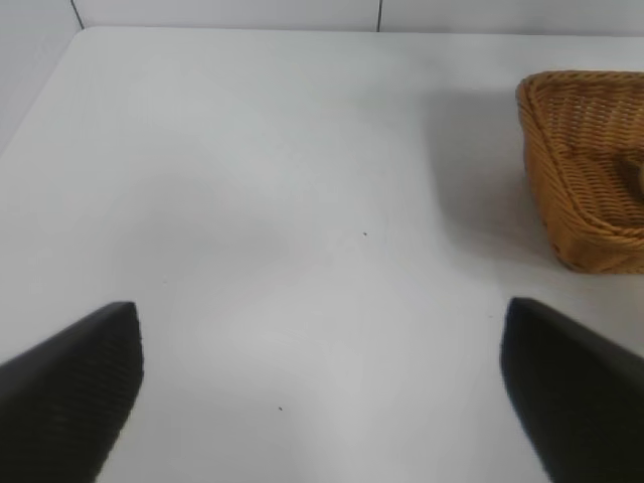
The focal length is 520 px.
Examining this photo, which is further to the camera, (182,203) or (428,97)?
(428,97)

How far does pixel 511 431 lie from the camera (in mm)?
357

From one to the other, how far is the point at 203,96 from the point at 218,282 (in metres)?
0.253

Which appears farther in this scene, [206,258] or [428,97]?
[428,97]

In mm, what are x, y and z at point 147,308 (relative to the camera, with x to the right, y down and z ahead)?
(-143, 63, 412)

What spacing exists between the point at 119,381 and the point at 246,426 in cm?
26.4

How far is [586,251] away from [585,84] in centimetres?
18.0

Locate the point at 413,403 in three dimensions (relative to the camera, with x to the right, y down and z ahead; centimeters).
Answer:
(6.0, 12.3, 36.8)

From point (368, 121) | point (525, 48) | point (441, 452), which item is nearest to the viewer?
point (441, 452)

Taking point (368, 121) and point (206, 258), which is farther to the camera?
point (368, 121)

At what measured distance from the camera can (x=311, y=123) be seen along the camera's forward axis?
56.2 centimetres

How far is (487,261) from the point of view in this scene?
451 millimetres

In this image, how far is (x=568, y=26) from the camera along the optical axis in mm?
686

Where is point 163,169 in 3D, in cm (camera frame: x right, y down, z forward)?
(-16.1, -5.7, 51.0)

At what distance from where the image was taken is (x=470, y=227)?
1.559 ft

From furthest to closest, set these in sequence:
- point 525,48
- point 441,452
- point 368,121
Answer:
point 525,48 → point 368,121 → point 441,452

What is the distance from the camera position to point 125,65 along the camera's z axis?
24.28 inches

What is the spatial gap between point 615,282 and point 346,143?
27.9cm

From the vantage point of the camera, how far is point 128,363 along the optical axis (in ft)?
0.380

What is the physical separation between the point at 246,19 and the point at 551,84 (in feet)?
1.289

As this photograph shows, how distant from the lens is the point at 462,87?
24.09 inches

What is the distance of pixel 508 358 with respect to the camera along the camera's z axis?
0.400 feet

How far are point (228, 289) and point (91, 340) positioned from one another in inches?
12.95
